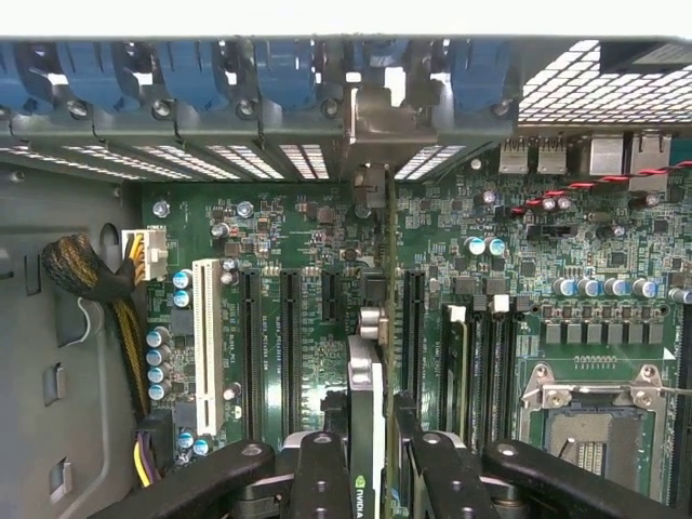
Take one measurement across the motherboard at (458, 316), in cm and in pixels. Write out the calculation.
Real size ≈ 27.5 cm
Opposite edges: (149, 293), (681, 334)
Size in the image = sqrt((681 - 149)^2 + (334 - 293)^2) = 534 px
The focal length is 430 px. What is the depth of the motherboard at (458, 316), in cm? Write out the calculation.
Distance = focal length * real size / size in the image = 430 * 27.5 / 534 = 22.1 cm
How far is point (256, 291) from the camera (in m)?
0.214
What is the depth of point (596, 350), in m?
0.218
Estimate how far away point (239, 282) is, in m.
0.213
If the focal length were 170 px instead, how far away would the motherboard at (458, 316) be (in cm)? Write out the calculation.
Distance = focal length * real size / size in the image = 170 * 27.5 / 534 = 8.8 cm
